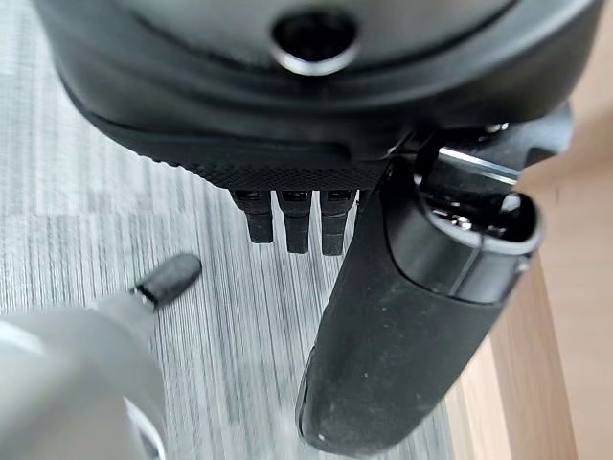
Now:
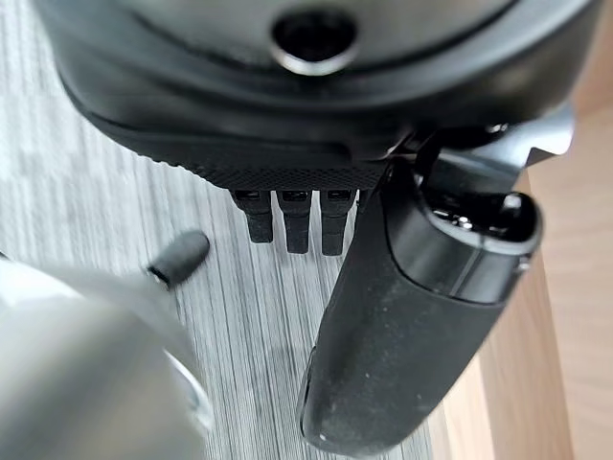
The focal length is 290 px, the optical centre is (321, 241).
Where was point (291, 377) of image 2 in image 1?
hidden
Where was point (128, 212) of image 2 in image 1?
[180, 241]
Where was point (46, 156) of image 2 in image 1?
[102, 188]
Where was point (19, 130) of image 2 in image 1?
[76, 162]
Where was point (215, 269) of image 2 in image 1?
[258, 295]
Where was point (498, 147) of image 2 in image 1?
moved
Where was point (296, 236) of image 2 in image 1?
on the gripper
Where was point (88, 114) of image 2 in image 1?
on the gripper
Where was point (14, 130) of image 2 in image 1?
[71, 162]
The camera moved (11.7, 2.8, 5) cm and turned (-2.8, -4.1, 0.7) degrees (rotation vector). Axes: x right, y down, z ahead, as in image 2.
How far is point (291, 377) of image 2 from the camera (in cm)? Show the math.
Match in image 1: hidden, so can't triangulate
Estimated depth ≈ 58.0 cm
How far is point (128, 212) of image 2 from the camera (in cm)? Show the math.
Match in image 1: (180, 241)
Lens distortion: small
Without the rotation = (180, 241) rotated by (2.8, 4.1, -0.7) degrees = (205, 229)
Shift in x = 205 - 128 = 77 px
Pixels from centre = 205 - 321 = -116 px
Depth = (focal length × move right - pixels from centre × move ahead) / shift = (290 × 11.7 - (-116) × 5) / 77 = (3393 - (-580)) / 77 = 3973 / 77 = 51.6 cm
